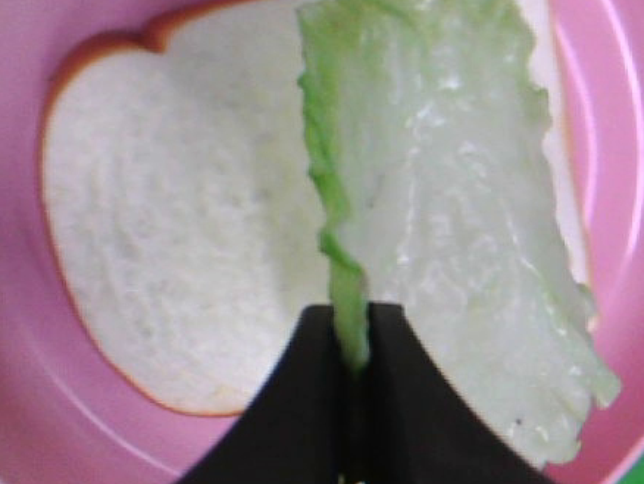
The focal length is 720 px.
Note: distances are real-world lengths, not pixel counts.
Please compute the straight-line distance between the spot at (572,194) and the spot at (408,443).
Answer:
Roughly 13.1 cm
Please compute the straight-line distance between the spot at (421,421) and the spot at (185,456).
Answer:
Roughly 12.2 cm
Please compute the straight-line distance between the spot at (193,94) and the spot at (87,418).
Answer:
Roughly 8.2 cm
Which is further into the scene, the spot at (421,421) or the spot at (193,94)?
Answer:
The spot at (193,94)
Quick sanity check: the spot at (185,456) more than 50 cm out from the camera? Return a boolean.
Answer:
False
